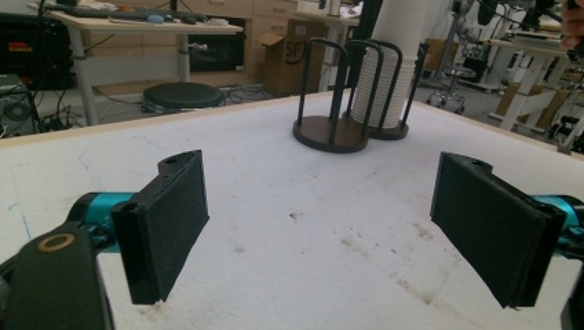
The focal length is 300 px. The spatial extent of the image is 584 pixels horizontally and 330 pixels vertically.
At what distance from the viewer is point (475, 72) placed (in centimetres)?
431.9

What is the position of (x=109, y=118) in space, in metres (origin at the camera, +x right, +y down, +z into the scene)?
(-1.141, -0.283, 1.865)

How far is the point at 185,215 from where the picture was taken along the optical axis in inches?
3.47

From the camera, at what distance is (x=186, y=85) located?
129.5cm

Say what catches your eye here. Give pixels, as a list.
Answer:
- holder [331, 131]

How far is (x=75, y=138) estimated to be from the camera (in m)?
0.335

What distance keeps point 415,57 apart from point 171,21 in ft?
4.485

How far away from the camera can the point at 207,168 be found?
31.2 cm

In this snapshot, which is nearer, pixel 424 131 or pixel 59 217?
pixel 59 217

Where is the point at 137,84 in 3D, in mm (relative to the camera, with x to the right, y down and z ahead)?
(-1170, -605, 2258)

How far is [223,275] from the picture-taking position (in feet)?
0.641

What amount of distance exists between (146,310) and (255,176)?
16.4cm

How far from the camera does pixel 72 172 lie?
0.275 meters

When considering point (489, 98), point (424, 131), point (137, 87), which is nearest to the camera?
point (424, 131)

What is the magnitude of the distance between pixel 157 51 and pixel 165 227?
2.237 metres

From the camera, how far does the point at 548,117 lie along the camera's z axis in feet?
10.476

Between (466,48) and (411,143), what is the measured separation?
478.4 centimetres

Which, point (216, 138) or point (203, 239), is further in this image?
point (216, 138)
